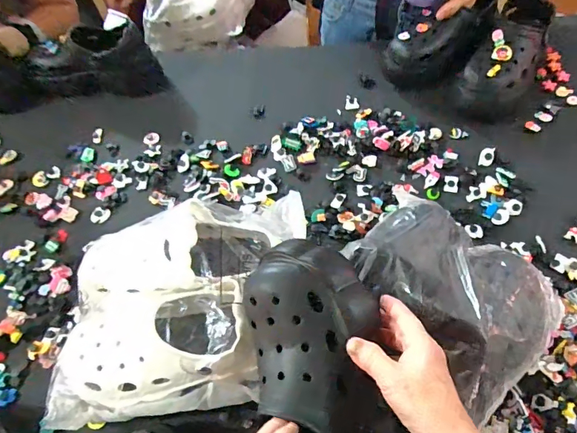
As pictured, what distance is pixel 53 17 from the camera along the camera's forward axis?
114.5 centimetres

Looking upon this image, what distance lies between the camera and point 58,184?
2.640ft

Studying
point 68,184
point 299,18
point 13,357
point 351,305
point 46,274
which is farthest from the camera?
point 299,18

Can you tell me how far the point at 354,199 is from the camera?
0.672 metres

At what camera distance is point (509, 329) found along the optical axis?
0.410 meters

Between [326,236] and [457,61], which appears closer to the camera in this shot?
[326,236]

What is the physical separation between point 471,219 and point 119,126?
2.127 feet

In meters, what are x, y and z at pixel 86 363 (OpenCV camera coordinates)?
(-0.228, 0.172, 0.511)

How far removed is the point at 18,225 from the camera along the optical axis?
76.2cm

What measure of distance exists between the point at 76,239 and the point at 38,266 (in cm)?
6.6

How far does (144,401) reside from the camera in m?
0.497

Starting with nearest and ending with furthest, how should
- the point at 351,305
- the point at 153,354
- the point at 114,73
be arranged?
the point at 351,305 → the point at 153,354 → the point at 114,73

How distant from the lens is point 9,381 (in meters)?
0.611

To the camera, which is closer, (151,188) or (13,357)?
(13,357)

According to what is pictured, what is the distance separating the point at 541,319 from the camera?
443 mm

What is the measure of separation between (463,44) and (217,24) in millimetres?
709

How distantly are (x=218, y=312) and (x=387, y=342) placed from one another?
7.57 inches

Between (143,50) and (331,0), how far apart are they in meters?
0.380

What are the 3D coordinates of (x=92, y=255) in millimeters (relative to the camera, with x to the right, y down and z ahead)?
(-250, 55, 593)

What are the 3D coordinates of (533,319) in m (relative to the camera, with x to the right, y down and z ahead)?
(0.276, 0.116, 0.437)

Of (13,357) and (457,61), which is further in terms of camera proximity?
(457,61)

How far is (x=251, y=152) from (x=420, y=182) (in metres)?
0.292

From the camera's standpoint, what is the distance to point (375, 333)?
40.4 cm
